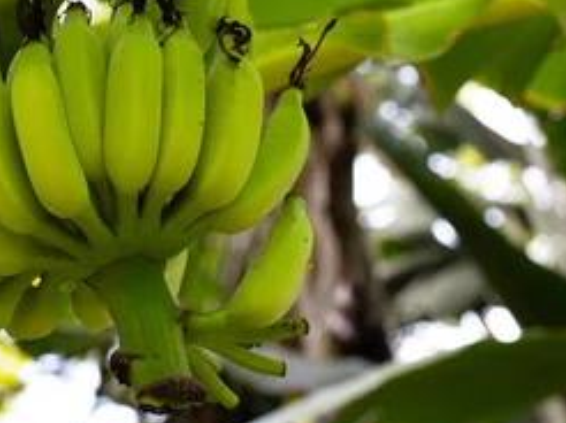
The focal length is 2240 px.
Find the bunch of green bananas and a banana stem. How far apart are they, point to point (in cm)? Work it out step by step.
Bunch of green bananas: at (88, 141), depth ≈ 135.6 cm
Banana stem: at (148, 334), depth ≈ 127.1 cm
Gap in the image plane ≈ 11.4 cm
Depth gap = 135.6 − 127.1 = 8.5 cm
Distance = √(gap in the image plane² + depth gap²) = √(11.4² + 8.5²) = 14.2 cm
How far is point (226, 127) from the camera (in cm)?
136.0
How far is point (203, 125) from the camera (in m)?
1.353
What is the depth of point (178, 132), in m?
1.345
